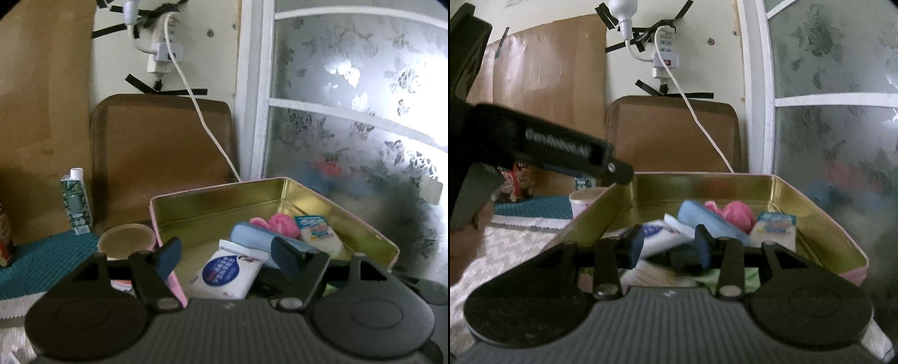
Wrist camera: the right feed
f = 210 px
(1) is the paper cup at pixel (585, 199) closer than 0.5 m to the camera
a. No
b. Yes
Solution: b
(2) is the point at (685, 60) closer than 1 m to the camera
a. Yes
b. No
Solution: a
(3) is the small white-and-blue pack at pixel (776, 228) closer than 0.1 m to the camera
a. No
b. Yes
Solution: a
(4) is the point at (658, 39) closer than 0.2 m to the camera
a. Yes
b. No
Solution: b
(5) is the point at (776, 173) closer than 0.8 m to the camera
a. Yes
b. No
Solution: a
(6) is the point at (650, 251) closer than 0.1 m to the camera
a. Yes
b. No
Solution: b
